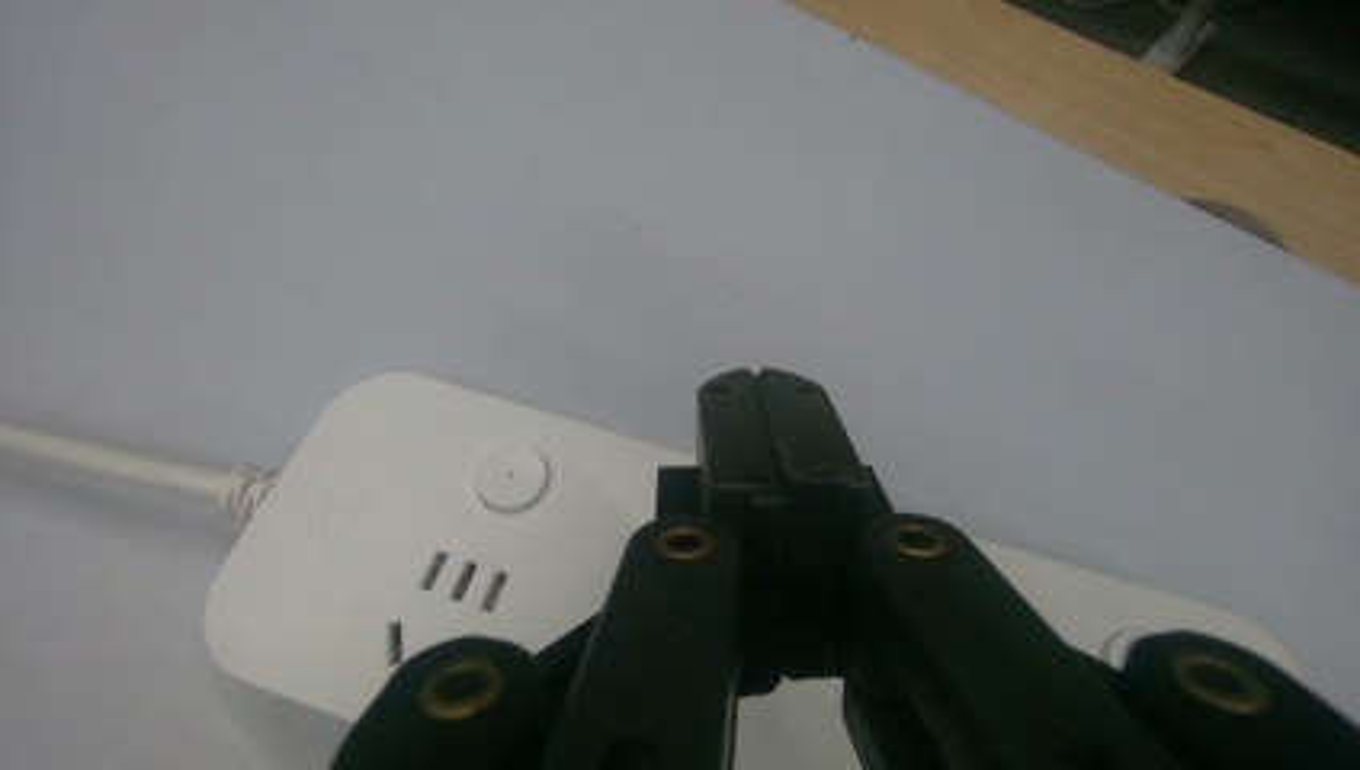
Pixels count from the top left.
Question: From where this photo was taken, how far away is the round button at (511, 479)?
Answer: 14.1 centimeters

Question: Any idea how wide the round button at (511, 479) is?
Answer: 1.4 centimeters

